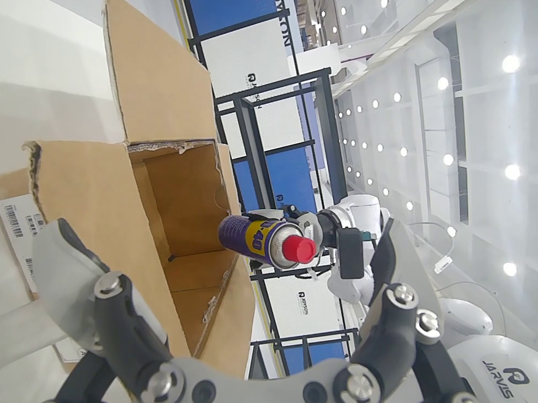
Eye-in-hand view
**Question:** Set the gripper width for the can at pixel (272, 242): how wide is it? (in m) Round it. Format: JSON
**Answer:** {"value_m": 0.06}

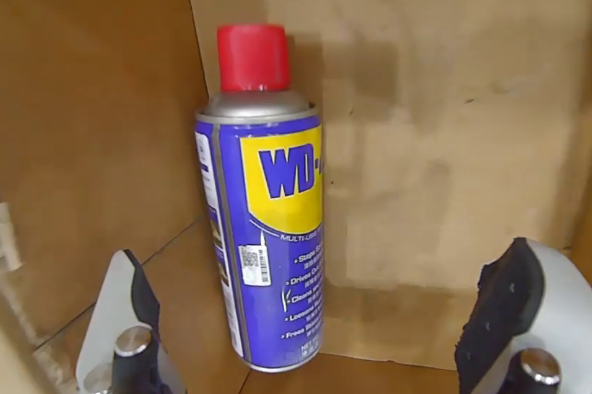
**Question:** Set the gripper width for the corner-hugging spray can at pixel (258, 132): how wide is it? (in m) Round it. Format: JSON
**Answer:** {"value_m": 0.06}

